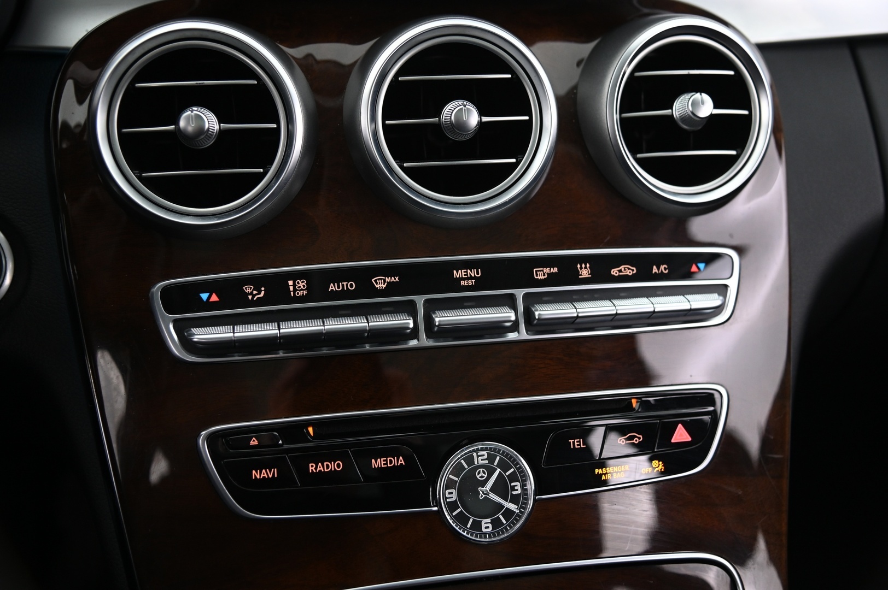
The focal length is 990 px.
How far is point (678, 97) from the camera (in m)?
0.40
